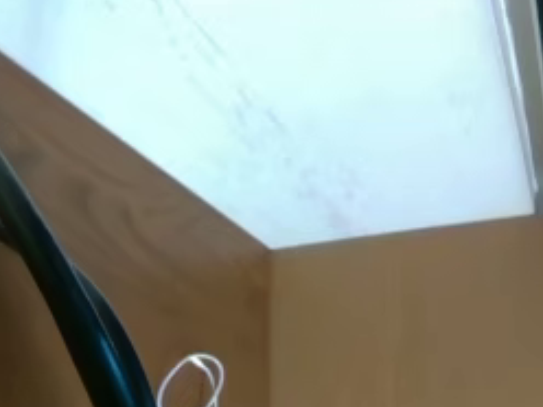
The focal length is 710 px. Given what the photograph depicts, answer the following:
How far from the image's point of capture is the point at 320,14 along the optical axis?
21.50 inches

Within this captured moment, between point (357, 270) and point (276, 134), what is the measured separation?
13.66 inches

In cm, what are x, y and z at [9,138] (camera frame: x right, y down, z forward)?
(-21.2, -5.3, 55.7)

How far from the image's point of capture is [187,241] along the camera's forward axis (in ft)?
2.714

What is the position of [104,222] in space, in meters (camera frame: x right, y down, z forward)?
(-0.161, 0.018, 0.667)

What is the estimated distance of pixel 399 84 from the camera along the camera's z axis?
0.646 metres

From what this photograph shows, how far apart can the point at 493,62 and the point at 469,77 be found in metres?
0.025

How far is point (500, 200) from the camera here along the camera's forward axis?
90.5 cm

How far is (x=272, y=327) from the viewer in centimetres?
102.7

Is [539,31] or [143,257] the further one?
[143,257]

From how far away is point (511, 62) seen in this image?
632 mm

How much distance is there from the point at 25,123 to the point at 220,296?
0.388m

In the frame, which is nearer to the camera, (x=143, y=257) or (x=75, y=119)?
(x=75, y=119)

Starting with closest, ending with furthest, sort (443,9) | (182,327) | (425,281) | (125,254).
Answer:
(443,9) < (125,254) < (182,327) < (425,281)

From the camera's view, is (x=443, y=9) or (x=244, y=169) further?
(x=244, y=169)

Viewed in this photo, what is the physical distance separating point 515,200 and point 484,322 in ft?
0.507

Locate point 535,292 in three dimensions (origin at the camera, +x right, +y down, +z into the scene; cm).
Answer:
(31.4, 11.0, 91.2)

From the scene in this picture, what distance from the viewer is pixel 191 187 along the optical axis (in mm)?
845

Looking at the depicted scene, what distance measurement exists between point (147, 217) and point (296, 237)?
12.77 inches

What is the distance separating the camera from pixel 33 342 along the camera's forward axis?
1.789 ft

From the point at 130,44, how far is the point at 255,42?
0.323 feet

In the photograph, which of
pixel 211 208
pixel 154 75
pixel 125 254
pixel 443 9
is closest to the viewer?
pixel 443 9

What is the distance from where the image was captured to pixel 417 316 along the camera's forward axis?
0.956 meters
